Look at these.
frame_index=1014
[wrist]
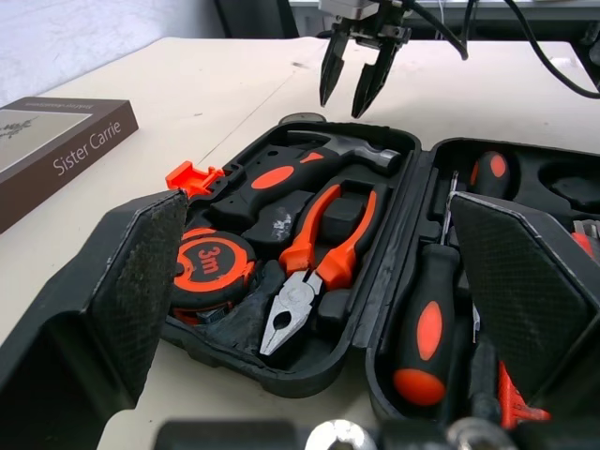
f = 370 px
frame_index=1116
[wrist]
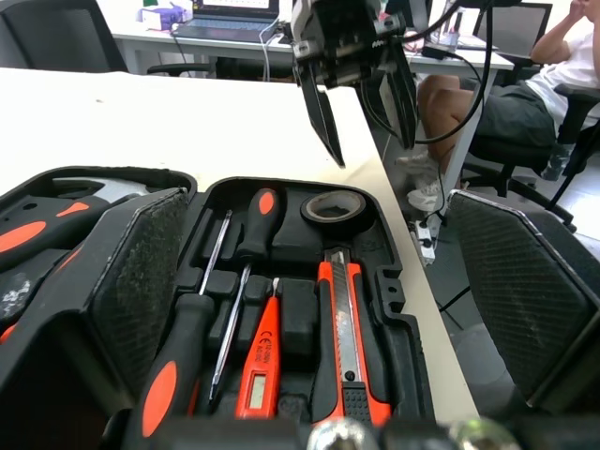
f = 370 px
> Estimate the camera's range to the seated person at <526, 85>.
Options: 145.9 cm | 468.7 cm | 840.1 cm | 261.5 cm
145.9 cm
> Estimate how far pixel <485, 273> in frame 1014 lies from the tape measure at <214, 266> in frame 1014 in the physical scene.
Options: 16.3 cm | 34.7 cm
16.3 cm
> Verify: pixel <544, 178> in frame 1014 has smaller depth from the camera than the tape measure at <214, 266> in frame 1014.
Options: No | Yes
No
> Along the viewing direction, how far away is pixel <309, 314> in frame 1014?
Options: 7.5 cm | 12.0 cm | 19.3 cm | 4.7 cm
19.3 cm
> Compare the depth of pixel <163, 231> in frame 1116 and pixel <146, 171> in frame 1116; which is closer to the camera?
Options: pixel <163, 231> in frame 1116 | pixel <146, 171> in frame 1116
pixel <163, 231> in frame 1116
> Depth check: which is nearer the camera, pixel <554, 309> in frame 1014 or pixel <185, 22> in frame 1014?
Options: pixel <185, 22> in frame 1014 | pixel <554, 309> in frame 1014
pixel <554, 309> in frame 1014
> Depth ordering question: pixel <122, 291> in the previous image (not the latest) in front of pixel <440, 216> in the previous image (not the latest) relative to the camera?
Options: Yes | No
Yes
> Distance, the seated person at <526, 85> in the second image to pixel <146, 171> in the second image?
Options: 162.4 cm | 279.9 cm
162.4 cm
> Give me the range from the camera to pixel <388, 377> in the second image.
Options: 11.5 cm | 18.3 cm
18.3 cm
